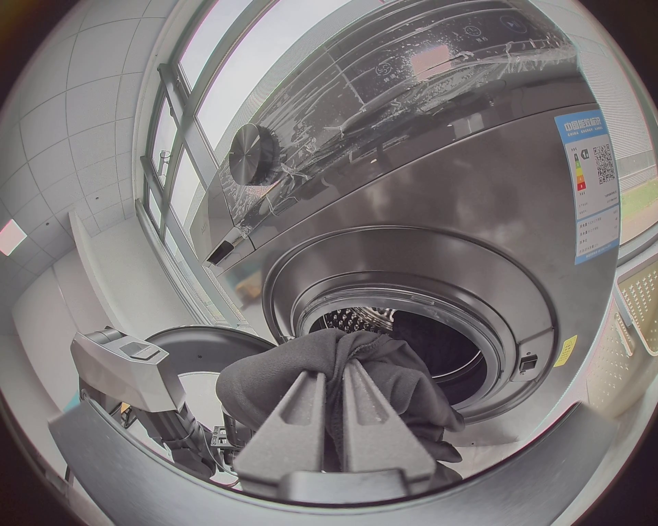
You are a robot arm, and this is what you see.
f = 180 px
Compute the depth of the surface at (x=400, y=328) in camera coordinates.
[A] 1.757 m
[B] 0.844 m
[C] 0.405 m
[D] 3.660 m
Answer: [C] 0.405 m
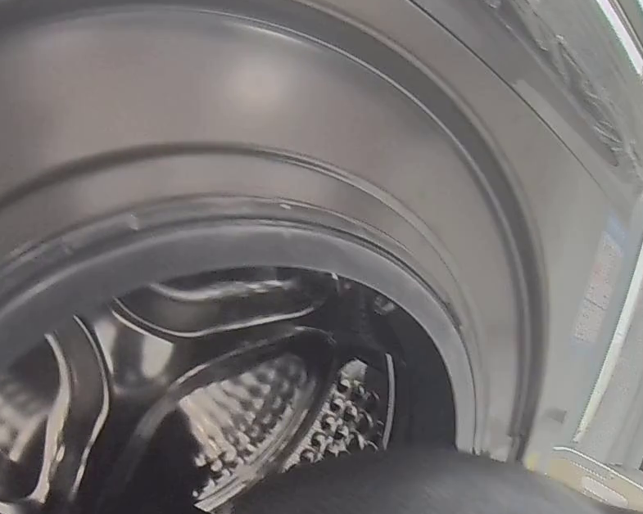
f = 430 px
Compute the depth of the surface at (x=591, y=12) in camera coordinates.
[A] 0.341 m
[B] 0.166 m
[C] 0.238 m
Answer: [C] 0.238 m
